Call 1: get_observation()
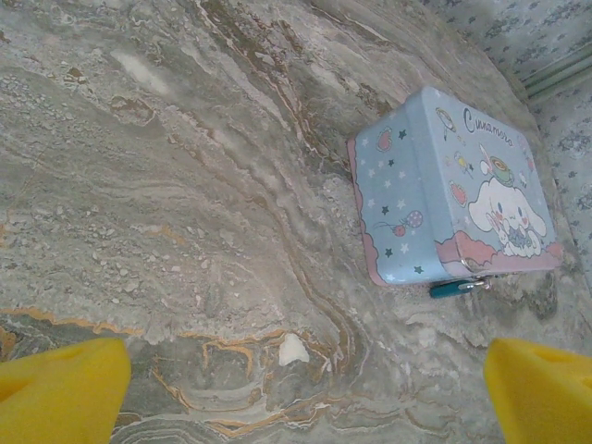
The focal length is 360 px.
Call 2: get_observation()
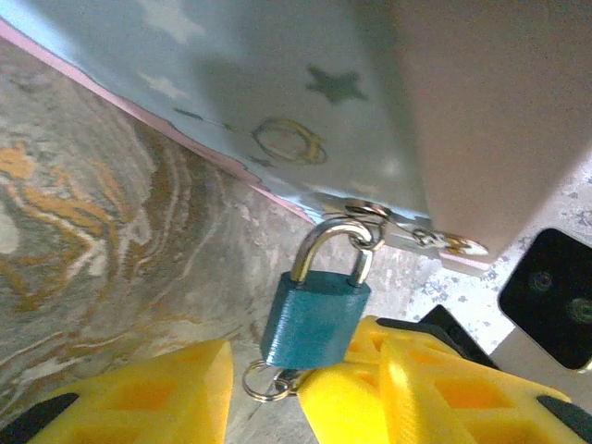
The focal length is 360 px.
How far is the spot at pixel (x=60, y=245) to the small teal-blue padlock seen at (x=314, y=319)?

5.8 centimeters

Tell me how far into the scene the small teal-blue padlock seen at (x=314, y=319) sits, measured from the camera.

9.3 centimeters

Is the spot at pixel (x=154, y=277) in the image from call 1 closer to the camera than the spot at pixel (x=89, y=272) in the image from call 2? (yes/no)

no

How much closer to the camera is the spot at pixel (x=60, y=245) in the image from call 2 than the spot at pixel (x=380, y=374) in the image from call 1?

18.0 centimeters

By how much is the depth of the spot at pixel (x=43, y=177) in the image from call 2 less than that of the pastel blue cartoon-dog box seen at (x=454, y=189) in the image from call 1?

16.5 centimeters

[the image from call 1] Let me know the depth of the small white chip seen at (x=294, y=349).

21.2 centimeters

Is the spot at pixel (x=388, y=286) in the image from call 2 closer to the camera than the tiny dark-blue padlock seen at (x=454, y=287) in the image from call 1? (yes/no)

no

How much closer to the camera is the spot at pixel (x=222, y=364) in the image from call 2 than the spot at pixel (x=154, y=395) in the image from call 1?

7.8 centimeters

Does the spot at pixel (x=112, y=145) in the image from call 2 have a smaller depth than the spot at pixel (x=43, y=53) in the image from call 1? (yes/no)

yes

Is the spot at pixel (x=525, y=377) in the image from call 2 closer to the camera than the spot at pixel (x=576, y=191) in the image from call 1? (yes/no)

yes

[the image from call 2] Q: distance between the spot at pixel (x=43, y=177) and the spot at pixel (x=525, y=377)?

17.7 centimeters

